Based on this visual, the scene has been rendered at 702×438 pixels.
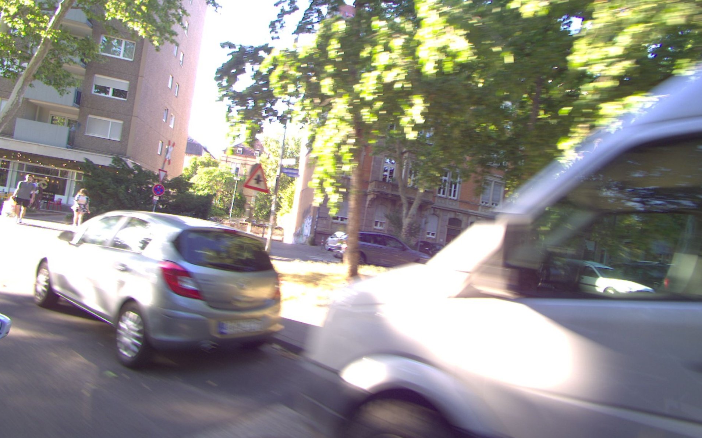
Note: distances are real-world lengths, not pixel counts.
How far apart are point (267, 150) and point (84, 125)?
44142mm

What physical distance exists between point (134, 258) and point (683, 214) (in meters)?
4.79

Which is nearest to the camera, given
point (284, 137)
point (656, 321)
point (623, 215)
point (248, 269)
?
point (623, 215)

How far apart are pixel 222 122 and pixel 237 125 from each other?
30cm

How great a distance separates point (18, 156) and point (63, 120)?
3833 millimetres

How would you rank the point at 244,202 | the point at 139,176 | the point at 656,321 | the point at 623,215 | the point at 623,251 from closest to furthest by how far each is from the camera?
the point at 623,251, the point at 623,215, the point at 656,321, the point at 139,176, the point at 244,202

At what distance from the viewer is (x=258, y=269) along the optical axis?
4.10 m

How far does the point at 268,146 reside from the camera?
70.8 m

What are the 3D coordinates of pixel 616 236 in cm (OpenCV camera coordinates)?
(109, 7, 149)

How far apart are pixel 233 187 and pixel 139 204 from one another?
53.2 meters

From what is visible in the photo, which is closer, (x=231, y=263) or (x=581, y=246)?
(x=581, y=246)

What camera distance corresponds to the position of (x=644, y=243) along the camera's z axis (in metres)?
1.39

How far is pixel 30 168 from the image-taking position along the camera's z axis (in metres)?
29.7

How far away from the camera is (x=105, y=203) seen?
19.1 m

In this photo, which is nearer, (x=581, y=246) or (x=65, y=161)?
(x=581, y=246)

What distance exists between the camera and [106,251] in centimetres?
407

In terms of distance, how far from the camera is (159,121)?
30058 mm

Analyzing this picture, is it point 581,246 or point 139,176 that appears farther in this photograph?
point 139,176

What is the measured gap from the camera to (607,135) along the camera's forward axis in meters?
1.65

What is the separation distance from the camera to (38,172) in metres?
30.0

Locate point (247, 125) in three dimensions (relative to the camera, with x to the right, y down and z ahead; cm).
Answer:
(-210, -181, 737)

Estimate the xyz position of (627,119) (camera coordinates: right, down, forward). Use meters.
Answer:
(1.25, -0.43, 1.65)

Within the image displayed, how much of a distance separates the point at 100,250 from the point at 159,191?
659 inches
